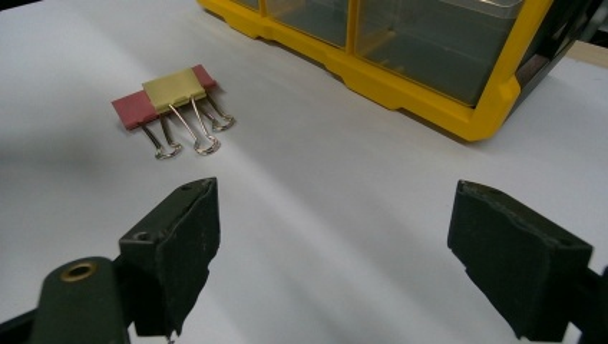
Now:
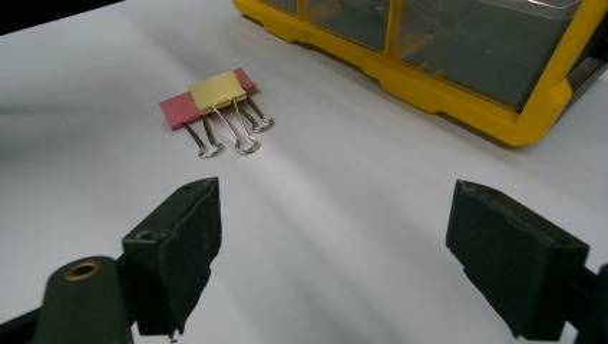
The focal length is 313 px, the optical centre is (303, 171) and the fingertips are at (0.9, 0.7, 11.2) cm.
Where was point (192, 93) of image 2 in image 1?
[148, 92]
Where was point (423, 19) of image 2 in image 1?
[385, 15]
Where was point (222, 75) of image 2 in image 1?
[180, 72]
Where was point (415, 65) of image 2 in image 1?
[376, 62]
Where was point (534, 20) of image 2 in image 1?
[484, 18]
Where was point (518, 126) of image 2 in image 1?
[473, 122]
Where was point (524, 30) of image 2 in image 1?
[475, 28]
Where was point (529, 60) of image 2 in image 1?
[482, 57]
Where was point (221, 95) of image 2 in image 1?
[179, 93]
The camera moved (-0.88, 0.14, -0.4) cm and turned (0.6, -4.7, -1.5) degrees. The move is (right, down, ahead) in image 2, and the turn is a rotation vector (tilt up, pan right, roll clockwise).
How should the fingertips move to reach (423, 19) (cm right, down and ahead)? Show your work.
Same point in image 1: (385, 15)
Lens distortion: small
With the camera's turn undone = (385, 15) rotated by (-0.6, 4.7, 1.5) degrees = (417, 18)
Shift in x = 417 − 423 = -6 px, too small to triangulate
Estimated depth ≈ 23.4 cm
Right of the camera ≈ 9.1 cm
Down from the camera ≈ -11.5 cm
From the fingertips = (right, down, depth) − fingertips = (9.1, -11.5, 23.4) − (0.9, 0.7, 11.2) = (8.2, -12.2, 12.2) cm
Between the fingers? no
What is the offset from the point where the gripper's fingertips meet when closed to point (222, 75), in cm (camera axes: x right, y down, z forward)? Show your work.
Same point in image 1: (180, 72)
Lens distortion: small, but there's too little parallax to triangulate reliably
Estimated depth ≈ 27.2 cm
Right of the camera = (x − centre x) × depth ÷ focal length = (222 − 303) × 27.2 ÷ 313 = -7.0 cm
Down from the camera = (y − centre y) × depth ÷ focal length = (75 − 171) × 27.2 ÷ 313 = -8.3 cm
From the fingertips = (right, down, depth) − fingertips = (-7.0, -8.3, 27.2) − (0.9, 0.7, 11.2) = (-7.9, -9.0, 16.0) cm
Between the fingers? no
